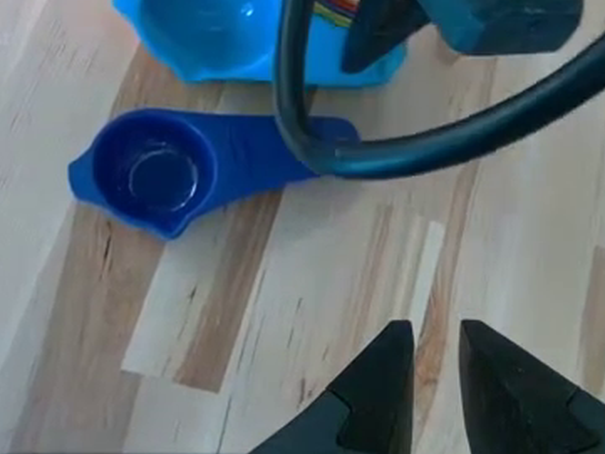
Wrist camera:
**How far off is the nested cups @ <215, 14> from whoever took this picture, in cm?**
approximately 23.9 cm

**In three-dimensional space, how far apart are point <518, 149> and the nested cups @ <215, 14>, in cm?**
approximately 17.9 cm

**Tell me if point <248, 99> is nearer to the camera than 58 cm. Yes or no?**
yes

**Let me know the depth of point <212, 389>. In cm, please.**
approximately 25.6 cm

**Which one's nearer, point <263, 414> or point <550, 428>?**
point <550, 428>

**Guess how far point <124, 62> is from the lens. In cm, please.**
approximately 28.2 cm

